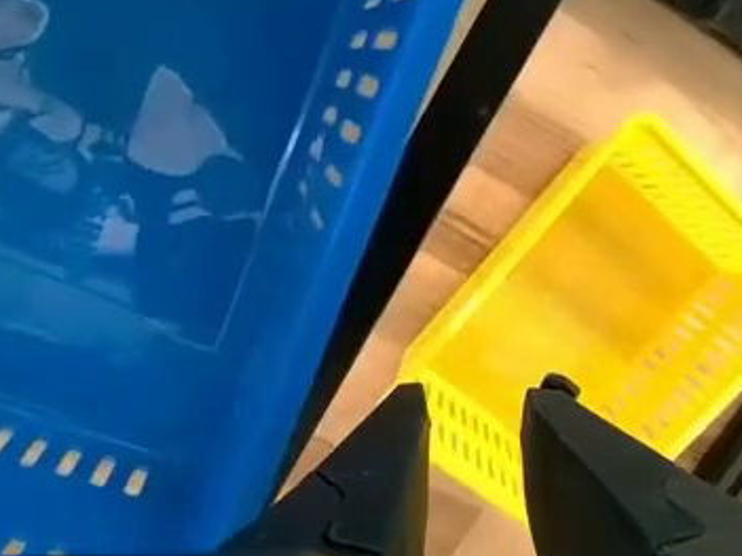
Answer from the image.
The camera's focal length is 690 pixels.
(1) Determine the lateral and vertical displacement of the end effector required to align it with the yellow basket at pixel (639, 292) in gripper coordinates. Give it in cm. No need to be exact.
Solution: Right 10 cm and down 6 cm
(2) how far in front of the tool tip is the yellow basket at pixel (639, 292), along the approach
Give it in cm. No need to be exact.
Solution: 20 cm
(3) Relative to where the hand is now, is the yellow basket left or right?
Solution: Right
